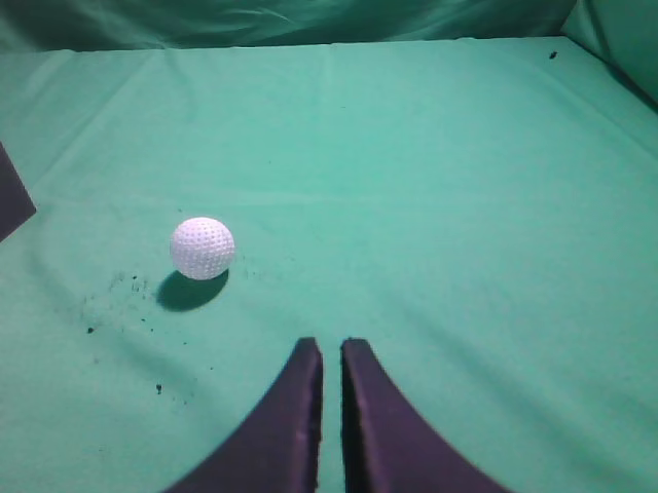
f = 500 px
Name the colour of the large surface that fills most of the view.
The surface is green, with a slightly bluish tint.
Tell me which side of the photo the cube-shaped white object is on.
The white object is round rather than cube-shaped, and it is on the left side of the photo.
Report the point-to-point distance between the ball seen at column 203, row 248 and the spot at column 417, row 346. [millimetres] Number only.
138
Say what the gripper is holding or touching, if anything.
The gripper doesn't appear to be holding anything.
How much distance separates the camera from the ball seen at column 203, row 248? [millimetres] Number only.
304
